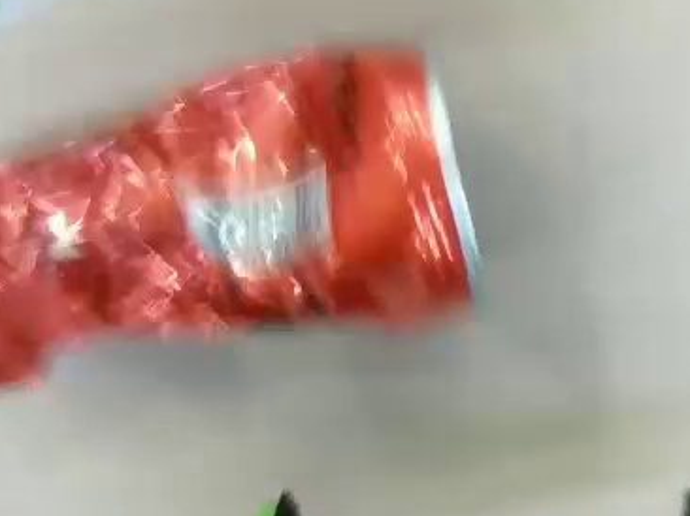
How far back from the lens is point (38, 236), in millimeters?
Around 126mm.
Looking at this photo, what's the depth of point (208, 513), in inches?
Roughly 7in.
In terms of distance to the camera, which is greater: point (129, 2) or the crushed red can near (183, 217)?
Point (129, 2) is the more distant one.
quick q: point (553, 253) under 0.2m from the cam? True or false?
true
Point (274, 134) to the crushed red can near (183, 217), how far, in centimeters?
Around 2cm.
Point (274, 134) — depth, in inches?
5in.
